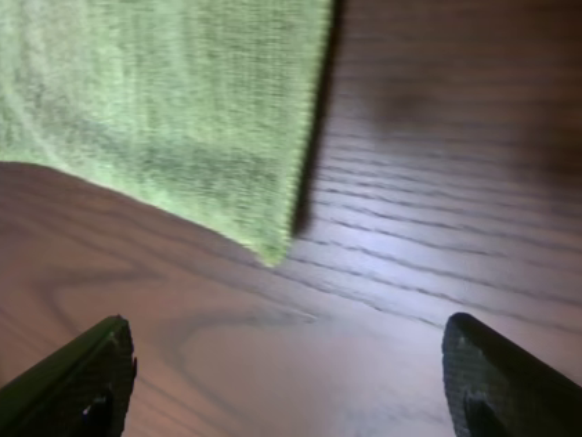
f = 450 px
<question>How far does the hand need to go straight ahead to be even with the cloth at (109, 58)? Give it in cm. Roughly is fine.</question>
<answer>10 centimetres.</answer>
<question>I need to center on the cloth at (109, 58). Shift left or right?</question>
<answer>Left.</answer>
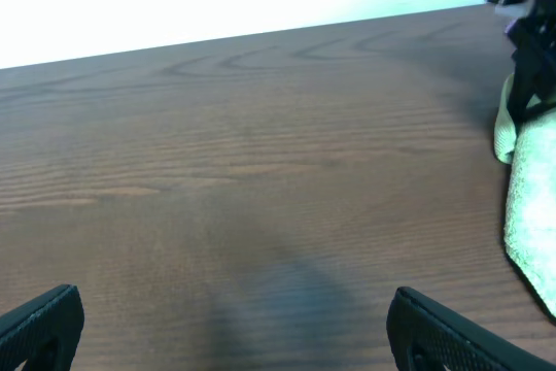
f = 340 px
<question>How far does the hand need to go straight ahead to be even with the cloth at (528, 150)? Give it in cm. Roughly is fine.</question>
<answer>20 centimetres.</answer>
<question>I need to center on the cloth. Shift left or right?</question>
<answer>Right.</answer>
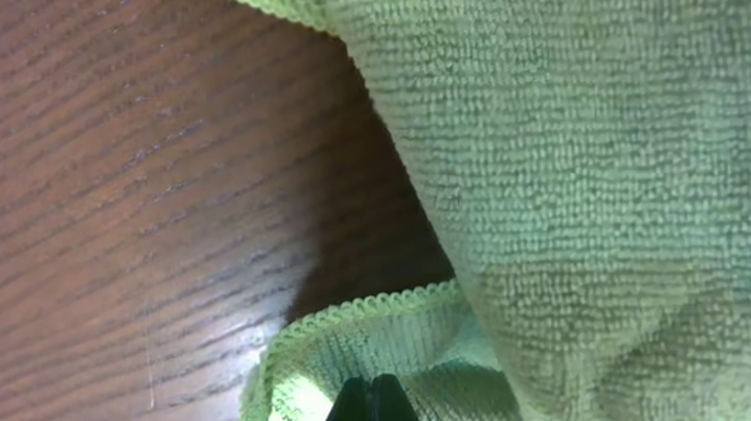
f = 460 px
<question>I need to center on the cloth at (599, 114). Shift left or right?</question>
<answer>Right.</answer>
